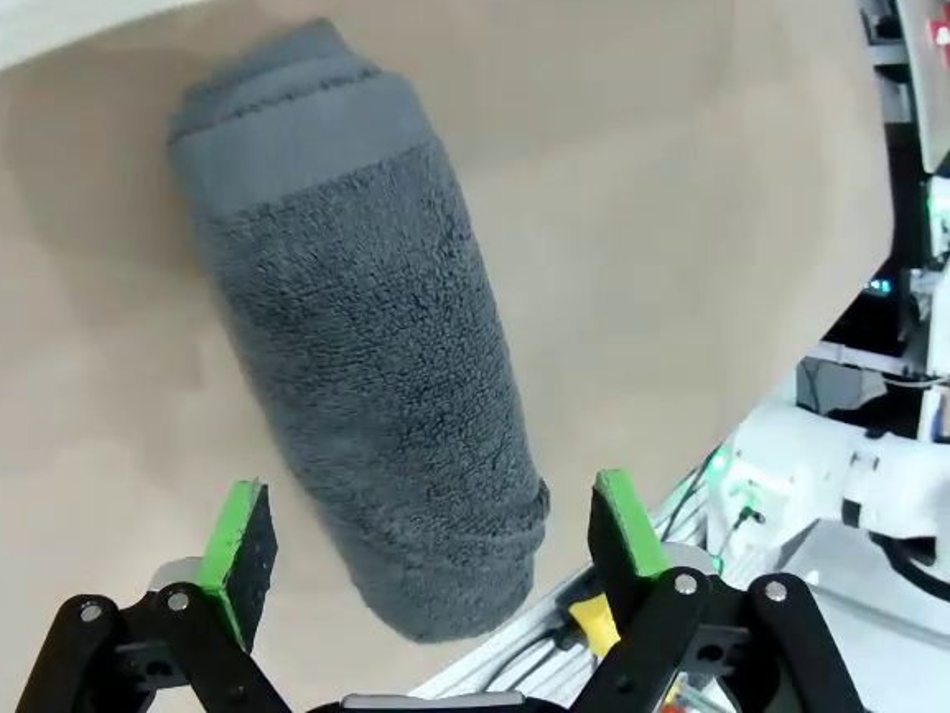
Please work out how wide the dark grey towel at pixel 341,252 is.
73 mm
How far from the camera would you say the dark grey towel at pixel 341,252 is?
148 mm
